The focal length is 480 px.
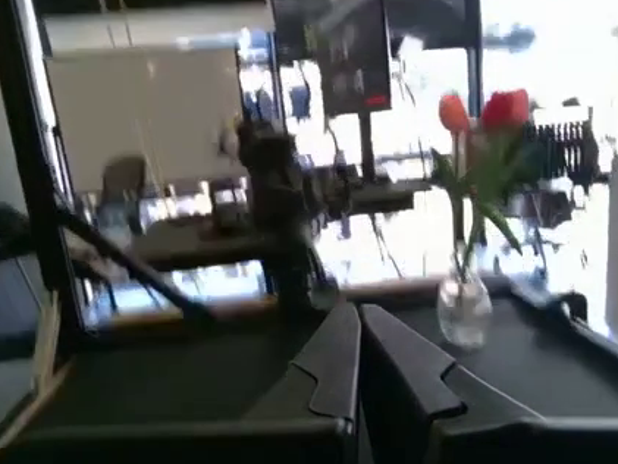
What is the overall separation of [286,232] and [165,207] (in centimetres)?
257.9

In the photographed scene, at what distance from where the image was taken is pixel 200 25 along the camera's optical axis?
136.26 inches

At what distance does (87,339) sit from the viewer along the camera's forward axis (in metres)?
0.760

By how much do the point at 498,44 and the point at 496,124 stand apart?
354.4 centimetres

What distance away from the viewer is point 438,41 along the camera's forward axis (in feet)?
11.916

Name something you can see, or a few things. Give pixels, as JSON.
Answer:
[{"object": "clear vase", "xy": [464, 309]}]

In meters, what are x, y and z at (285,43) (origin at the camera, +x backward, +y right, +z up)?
(-3.588, -0.172, 1.405)

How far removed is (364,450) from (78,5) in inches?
145.87

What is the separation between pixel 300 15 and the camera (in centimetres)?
357.5

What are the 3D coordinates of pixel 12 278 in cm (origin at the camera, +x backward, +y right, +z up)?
(-313.0, -192.8, -30.2)

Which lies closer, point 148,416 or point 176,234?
point 148,416

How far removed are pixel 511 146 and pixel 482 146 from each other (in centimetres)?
3.7

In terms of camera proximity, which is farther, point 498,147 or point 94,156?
point 94,156

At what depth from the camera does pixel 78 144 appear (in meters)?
2.987

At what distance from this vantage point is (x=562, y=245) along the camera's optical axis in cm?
346.0

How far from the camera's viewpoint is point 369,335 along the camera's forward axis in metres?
0.087

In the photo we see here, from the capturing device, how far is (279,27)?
3563 mm

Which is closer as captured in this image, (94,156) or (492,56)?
(94,156)
